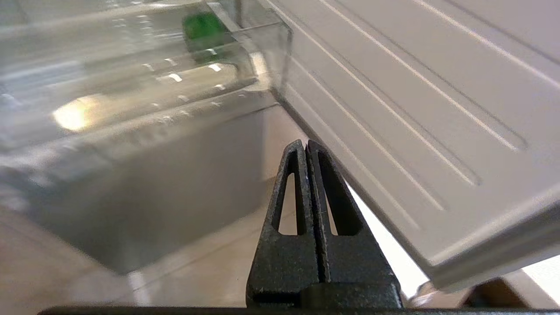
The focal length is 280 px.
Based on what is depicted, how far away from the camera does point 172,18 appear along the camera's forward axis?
1.910 ft

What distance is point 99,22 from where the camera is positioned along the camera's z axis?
0.545 m

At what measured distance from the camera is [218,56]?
0.430 metres

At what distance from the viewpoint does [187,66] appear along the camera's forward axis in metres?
0.408

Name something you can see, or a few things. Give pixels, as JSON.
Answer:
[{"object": "pulled-out transparent fridge drawer", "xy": [131, 175]}]
